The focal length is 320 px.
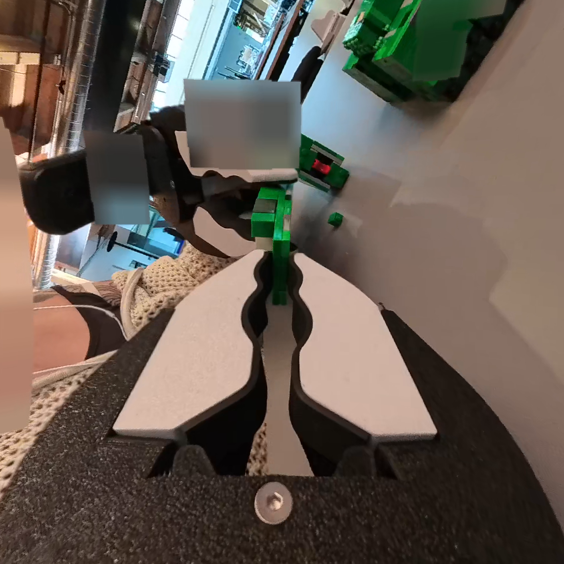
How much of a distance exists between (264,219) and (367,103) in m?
0.26

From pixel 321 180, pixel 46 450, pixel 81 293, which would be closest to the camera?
pixel 46 450

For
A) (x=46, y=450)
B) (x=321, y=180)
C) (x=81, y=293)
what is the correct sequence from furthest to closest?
(x=81, y=293) → (x=321, y=180) → (x=46, y=450)

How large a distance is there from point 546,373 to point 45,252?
5.97m

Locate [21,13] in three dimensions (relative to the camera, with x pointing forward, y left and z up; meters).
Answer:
(3.548, 2.923, 3.012)

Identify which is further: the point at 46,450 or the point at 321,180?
the point at 321,180

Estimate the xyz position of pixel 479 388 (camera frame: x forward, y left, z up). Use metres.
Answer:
(0.117, -0.070, -0.038)

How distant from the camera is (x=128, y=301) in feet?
1.21

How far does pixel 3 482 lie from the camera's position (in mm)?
221

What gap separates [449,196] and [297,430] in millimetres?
146

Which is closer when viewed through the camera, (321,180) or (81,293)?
(321,180)

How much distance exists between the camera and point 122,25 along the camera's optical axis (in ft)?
13.96

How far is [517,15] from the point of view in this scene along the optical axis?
171mm

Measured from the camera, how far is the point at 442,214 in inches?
6.57

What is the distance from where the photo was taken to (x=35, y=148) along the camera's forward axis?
4.35 metres

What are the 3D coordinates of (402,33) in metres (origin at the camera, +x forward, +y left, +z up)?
(0.175, -0.065, 0.135)

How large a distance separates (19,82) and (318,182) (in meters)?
5.46

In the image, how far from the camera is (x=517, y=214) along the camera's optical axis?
12.9cm

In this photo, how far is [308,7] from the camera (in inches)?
183.06

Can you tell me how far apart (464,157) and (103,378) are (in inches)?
7.33

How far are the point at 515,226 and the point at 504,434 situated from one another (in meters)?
0.10

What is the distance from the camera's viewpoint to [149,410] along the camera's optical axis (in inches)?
2.62
